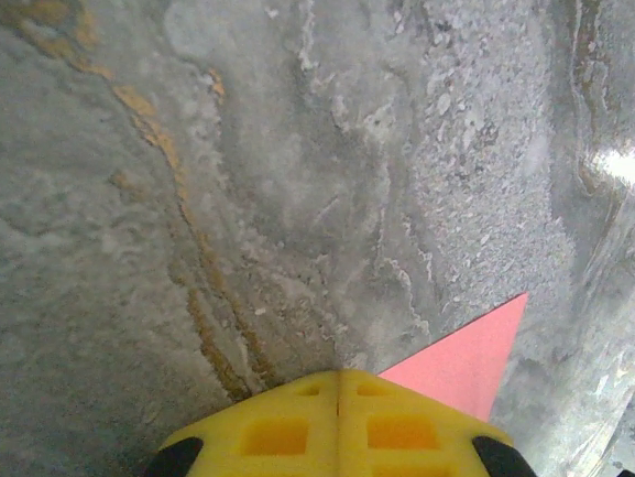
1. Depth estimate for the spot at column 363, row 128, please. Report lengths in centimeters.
7.1
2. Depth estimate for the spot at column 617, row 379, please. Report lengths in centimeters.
38.1
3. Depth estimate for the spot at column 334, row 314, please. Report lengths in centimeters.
8.5
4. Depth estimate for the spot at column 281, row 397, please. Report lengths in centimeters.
7.7
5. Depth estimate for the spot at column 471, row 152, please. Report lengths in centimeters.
9.4
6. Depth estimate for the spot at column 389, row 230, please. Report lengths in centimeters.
8.6
